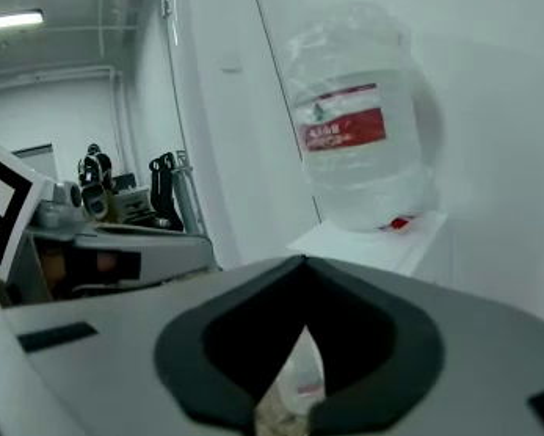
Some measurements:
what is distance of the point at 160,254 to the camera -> approx. 16.5 centimetres
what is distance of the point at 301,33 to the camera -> approx. 33.9 centimetres
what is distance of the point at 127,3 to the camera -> approx. 209.1 centimetres
